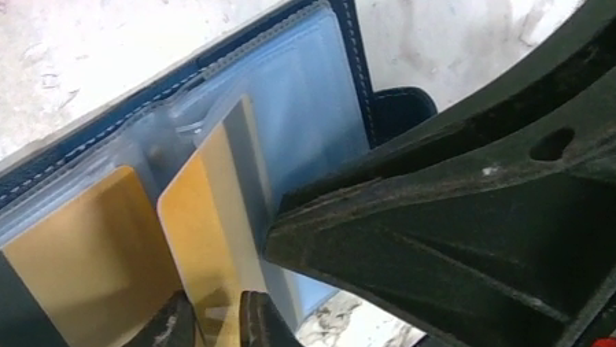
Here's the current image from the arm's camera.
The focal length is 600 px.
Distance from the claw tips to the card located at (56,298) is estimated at 39 millimetres.
